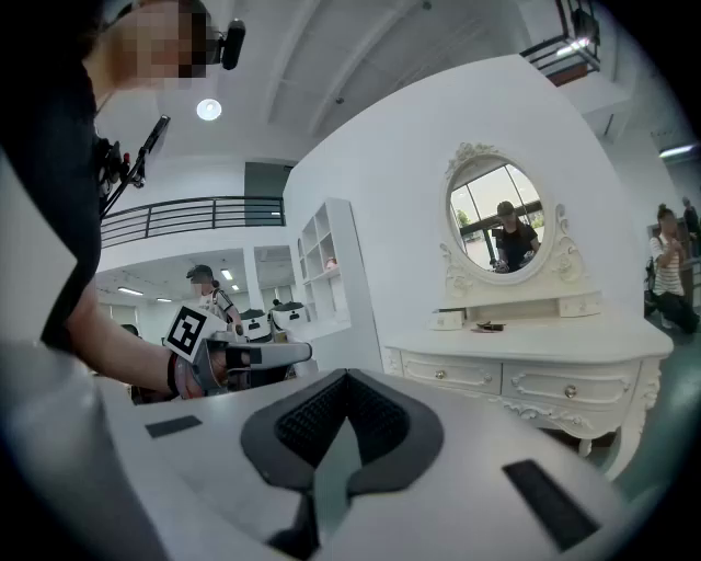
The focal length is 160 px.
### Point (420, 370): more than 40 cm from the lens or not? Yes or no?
yes

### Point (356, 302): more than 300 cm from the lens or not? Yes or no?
no

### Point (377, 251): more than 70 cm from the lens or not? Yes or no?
yes

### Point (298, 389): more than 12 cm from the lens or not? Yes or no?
no

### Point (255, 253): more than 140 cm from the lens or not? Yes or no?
yes

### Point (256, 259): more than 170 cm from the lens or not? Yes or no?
yes

